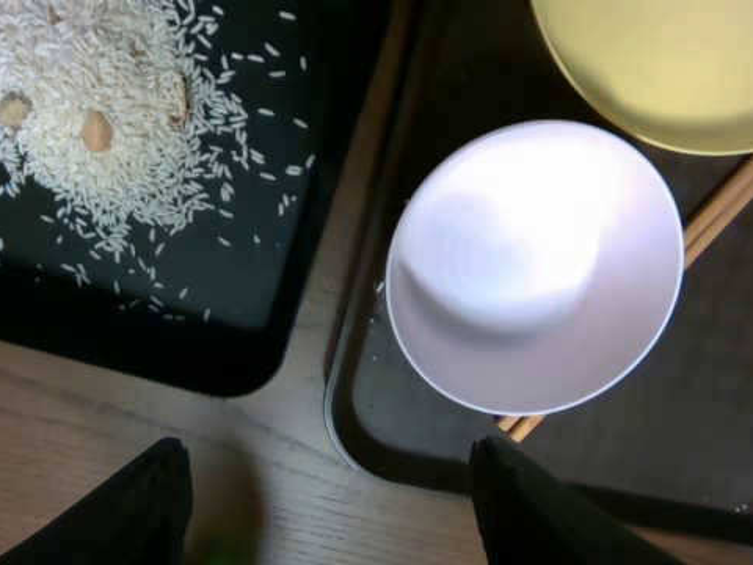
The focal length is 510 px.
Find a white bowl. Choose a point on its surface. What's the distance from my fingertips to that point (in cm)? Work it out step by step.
Where the fingertips would meet: pixel (322, 464), depth ≈ 9.5 cm
White bowl: pixel (534, 266), depth ≈ 24.4 cm
Forward = object depth − fingertip depth = 24.4 − 9.5 = 14.9 cm
Right of the fingertips ≈ 10.0 cm
Down from the fingertips ≈ -4.2 cm
Straight-line distance = √(forward² + right² + down²) = √(14.9² + 10.0² + (-4.2)²) = 18.4 cm
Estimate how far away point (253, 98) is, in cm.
22.3
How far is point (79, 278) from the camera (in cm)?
24.0
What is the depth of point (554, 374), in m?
0.23
